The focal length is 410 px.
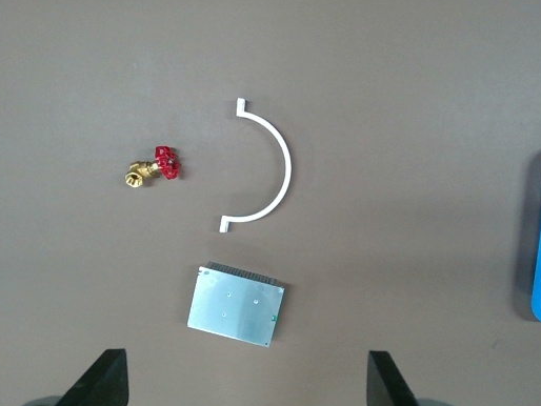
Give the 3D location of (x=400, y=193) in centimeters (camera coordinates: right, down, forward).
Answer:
(19.5, -1.5, 61.1)

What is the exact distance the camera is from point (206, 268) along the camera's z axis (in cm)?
60.5

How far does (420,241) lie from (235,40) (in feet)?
1.33

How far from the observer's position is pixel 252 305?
1.986 ft

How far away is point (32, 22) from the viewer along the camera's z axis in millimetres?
616

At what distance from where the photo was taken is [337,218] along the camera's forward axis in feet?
2.04

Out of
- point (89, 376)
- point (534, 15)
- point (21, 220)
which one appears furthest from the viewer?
point (21, 220)

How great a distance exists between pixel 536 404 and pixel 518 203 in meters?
0.33

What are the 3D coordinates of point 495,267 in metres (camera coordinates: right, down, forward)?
(0.343, 0.099, 0.614)

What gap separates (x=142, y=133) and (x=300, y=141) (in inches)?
9.44

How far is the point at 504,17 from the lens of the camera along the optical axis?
575mm

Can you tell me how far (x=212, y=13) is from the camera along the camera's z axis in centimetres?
59.9

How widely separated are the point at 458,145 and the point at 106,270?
57.6 cm

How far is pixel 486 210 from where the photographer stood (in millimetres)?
606

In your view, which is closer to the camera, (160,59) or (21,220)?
(160,59)

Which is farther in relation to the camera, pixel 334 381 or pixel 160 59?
pixel 334 381

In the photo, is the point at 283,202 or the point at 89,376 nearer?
the point at 89,376

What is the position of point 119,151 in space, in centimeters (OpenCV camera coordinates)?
(-23.2, -7.8, 63.0)

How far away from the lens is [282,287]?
1.969 feet

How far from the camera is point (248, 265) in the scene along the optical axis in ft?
2.09

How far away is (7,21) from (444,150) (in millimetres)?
678

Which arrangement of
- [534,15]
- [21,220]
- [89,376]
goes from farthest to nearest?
[21,220] → [534,15] → [89,376]

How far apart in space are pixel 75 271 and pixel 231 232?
0.27 meters
